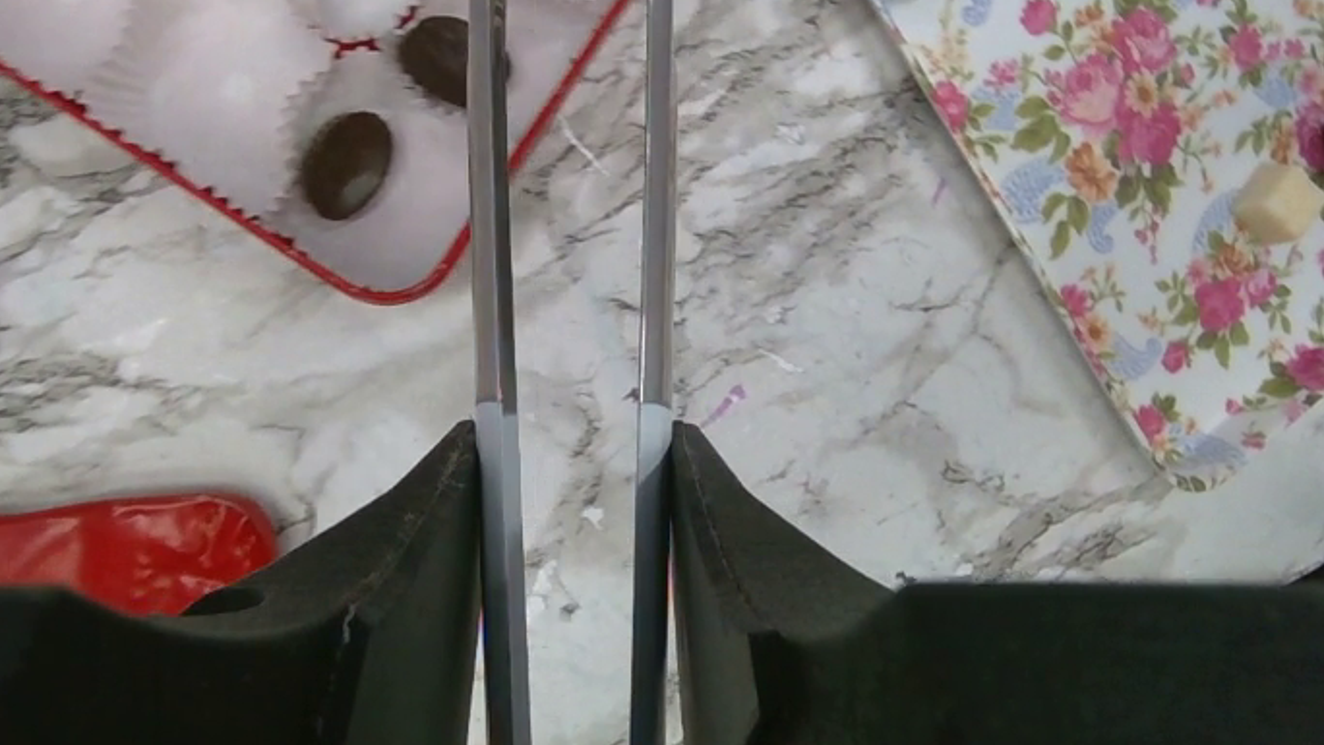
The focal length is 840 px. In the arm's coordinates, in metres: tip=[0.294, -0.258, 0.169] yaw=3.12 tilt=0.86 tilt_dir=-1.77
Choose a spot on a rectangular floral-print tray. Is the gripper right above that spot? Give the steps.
Rectangular floral-print tray: at (1127, 72)
Going straight down, the gripper lands at: (510, 374)
Offset right in the picture ≈ 0.248 m
Offset up in the picture ≈ 0.118 m
Picture right, in the arm's axes = (cos(yaw), sin(yaw)) = (cos(3.12), sin(3.12)) = (-1.000, 0.022)
Picture up, in the arm's axes = (-sin(yaw), cos(yaw)) = (-0.022, -1.000)
Move = offset right × picture right + offset up × picture up = 0.248 × (-1.000, 0.022) + 0.118 × (-0.022, -1.000) = (-0.251, -0.113) m
Goal = tip + move = (0.294, -0.258) + (-0.251, -0.113) = (0.043, -0.371) m
Distance to move = √((-0.251)² + (-0.113)²) = 0.275 m
Lined up (within 0.02 m)? 0.275 ≥ 0.02, so no
